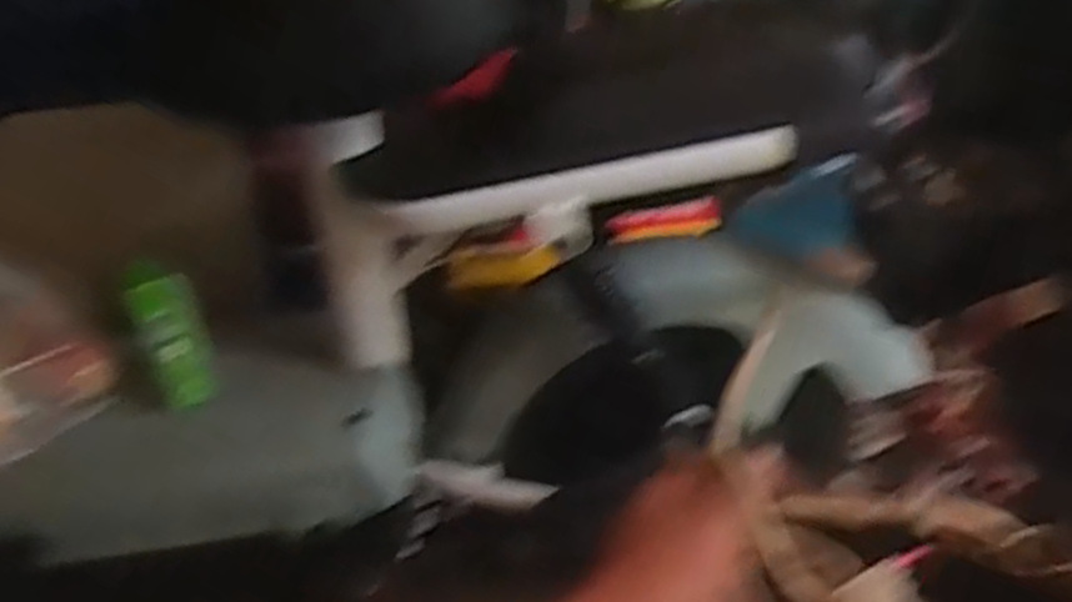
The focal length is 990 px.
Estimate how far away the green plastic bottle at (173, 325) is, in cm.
86.8
